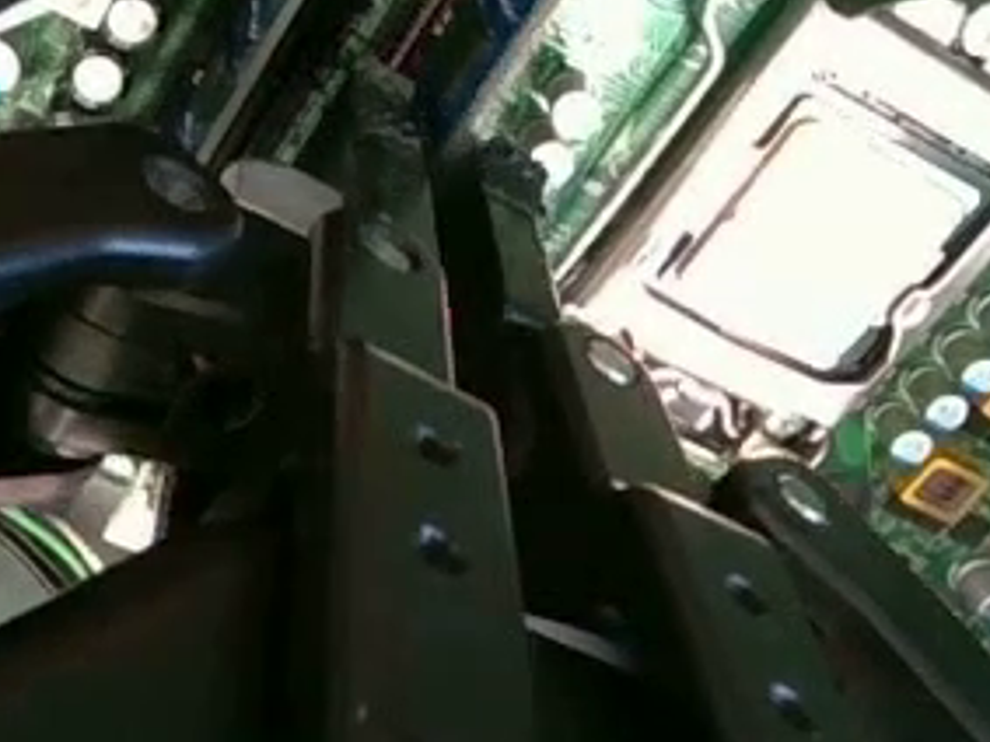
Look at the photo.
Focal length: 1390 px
How far should the jaws open to grab the processor socket? Answer: about 5.5 cm
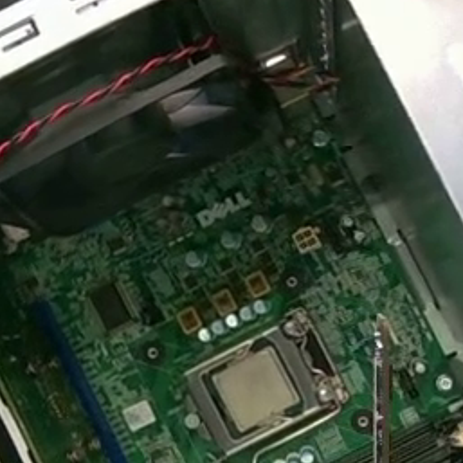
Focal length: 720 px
How far should the jaws open to grab the CPU socket? Answer: about 6.7 cm
